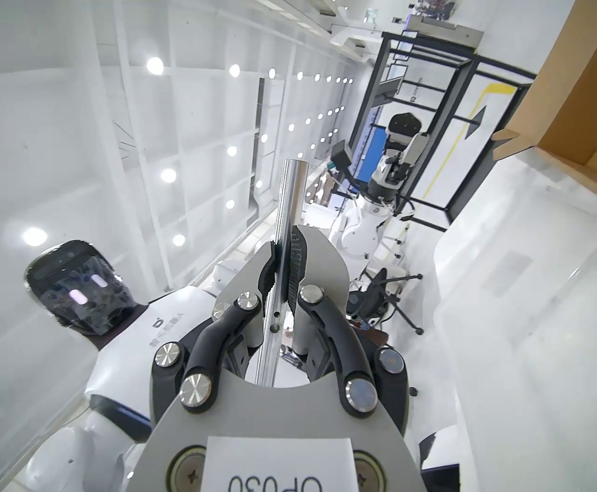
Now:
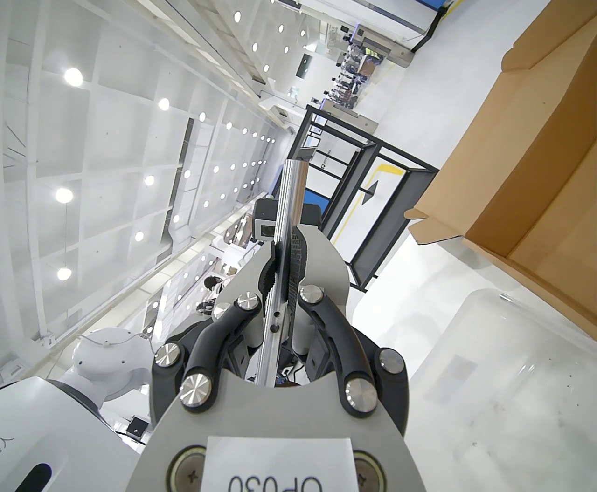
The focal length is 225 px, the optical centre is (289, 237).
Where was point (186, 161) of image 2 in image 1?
[262, 125]
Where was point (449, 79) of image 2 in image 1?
out of view
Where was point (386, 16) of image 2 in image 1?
out of view
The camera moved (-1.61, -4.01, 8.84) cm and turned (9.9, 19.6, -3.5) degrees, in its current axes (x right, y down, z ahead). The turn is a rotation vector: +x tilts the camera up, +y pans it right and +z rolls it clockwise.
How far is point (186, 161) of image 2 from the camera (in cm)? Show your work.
Same point in image 1: (262, 125)
Lens distortion: small
Corrected for the turn = (262, 125) rotated by (-9.9, -19.6, 3.5) degrees = (188, 158)
Disparity in y = 158 - 161 = -3 px, too small to triangulate
Depth ~ 469.6 cm
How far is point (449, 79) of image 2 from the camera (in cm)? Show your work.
Same point in image 1: out of view, so can't triangulate
Depth ~ 215.7 cm
